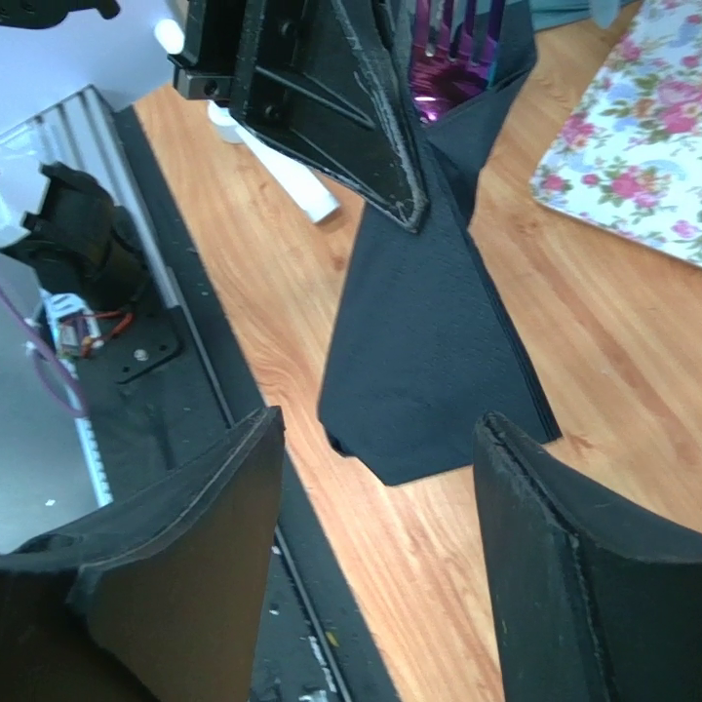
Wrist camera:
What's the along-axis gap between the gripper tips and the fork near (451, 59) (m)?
0.131
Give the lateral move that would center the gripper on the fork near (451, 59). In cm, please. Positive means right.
2.6
